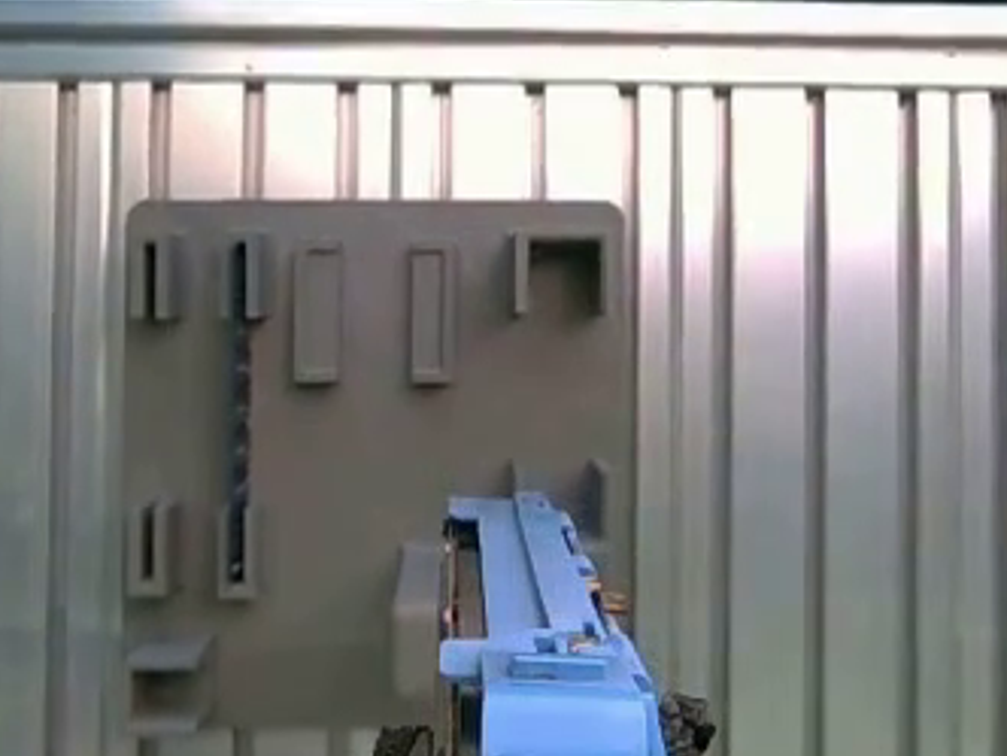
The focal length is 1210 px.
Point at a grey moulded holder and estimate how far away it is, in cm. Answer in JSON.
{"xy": [374, 447], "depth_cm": 49.3}
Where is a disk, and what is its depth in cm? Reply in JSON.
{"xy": [547, 705], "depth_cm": 13.5}
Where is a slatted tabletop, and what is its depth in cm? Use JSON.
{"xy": [953, 390], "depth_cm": 50.7}
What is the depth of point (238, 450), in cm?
48.8
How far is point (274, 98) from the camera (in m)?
0.507
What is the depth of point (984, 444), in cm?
50.7
